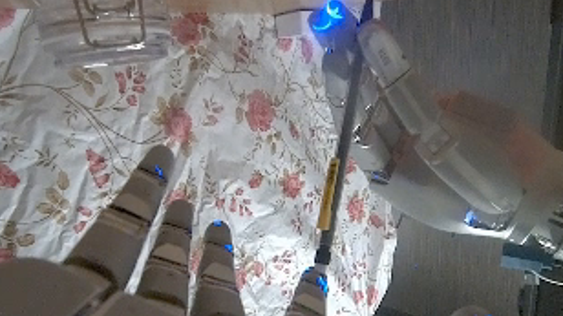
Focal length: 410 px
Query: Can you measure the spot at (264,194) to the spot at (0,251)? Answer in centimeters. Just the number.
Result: 47.3
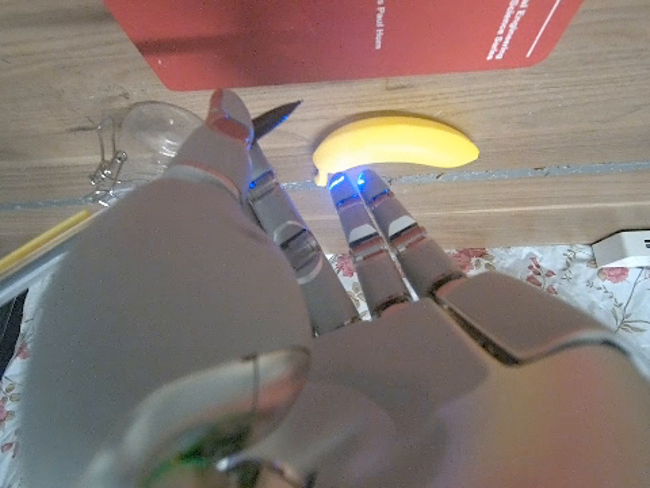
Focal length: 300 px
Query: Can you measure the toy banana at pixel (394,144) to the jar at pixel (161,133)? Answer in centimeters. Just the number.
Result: 20.6
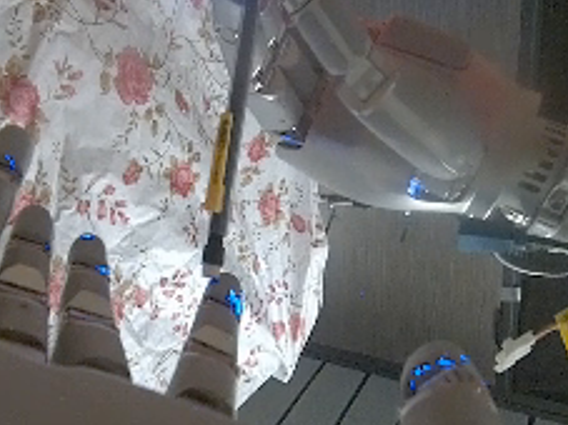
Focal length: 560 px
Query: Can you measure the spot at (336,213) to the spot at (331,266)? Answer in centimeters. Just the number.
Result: 22.5
